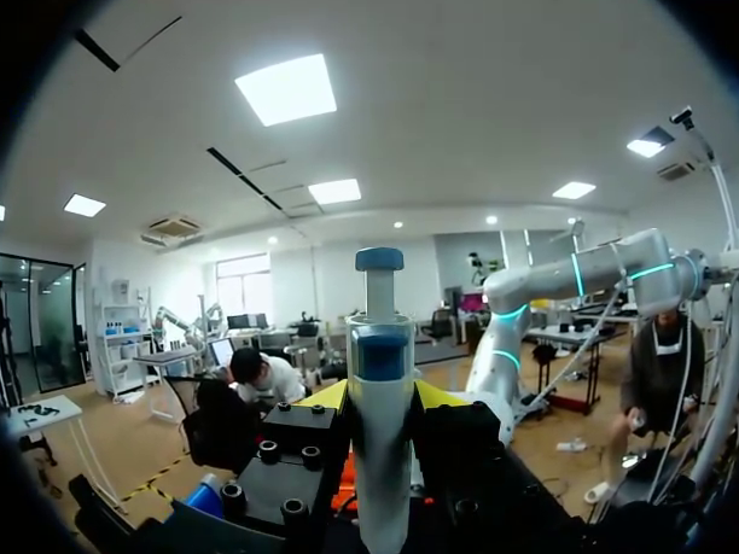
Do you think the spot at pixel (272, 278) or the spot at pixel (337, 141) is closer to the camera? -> the spot at pixel (337, 141)
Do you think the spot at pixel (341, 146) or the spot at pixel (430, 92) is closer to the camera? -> the spot at pixel (430, 92)
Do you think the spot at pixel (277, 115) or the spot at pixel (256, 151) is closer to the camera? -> the spot at pixel (277, 115)
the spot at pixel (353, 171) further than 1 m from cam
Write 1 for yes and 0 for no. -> 1
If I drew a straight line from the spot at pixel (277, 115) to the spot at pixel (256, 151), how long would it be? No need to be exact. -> 0.6 m
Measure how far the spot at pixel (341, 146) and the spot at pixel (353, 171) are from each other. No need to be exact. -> 0.5 m
